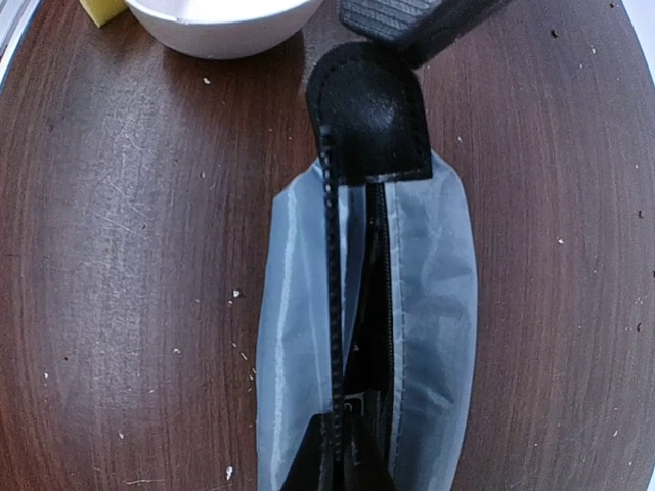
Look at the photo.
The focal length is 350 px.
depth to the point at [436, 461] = 8.7 centimeters
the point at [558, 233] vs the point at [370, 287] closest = the point at [370, 287]
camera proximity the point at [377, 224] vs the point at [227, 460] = the point at [377, 224]
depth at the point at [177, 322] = 16.3 centimeters
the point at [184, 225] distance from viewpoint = 16.8 centimeters
